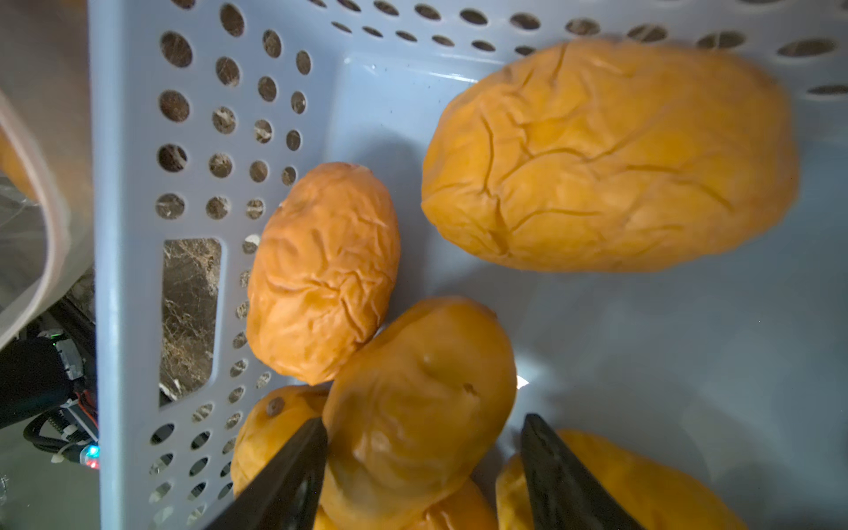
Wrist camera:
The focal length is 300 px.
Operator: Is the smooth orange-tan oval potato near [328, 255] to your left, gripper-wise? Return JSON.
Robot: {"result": true}
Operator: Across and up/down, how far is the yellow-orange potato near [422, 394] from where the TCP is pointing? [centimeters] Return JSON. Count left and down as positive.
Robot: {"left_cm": 0.1, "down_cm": -1.9}
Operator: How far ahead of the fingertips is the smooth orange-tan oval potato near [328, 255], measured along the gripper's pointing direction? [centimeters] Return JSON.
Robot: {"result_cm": 3.0}
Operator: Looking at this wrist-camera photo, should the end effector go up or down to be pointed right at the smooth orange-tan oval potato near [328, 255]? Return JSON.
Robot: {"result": "up"}
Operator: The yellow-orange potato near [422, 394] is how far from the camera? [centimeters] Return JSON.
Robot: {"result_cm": 8.5}
